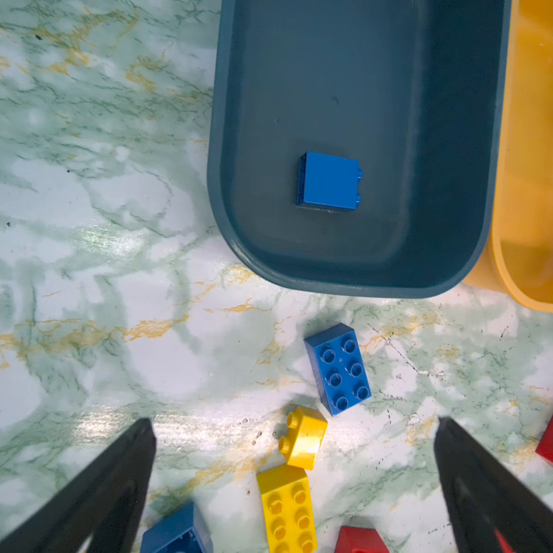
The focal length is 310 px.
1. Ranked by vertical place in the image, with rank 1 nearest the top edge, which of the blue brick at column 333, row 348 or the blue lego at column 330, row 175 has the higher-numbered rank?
the blue brick
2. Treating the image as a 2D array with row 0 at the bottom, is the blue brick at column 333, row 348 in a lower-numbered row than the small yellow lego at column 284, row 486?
no
